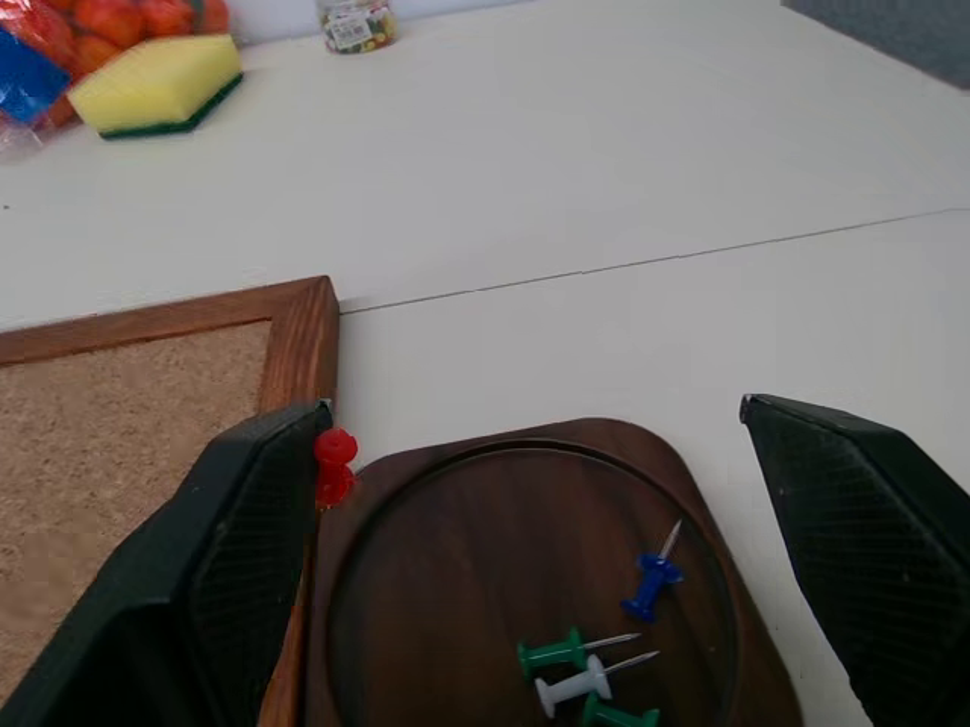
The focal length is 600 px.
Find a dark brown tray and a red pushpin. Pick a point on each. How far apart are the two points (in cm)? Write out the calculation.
Dark brown tray: pixel (485, 591), depth ≈ 13.6 cm
Red pushpin: pixel (332, 458), depth ≈ 9.4 cm
Offset across the image ≈ 4.5 cm
Depth offset = 13.6 - 9.4 = 4.2 cm
Total distance = sqrt(offset across the image^2 + depth offset^2) = sqrt(4.5^2 + 4.2^2) = 6.2 cm
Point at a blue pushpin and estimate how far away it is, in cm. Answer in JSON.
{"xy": [655, 576], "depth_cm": 13.3}
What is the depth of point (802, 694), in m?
0.114
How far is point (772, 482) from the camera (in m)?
0.092
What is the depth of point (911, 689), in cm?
6.2
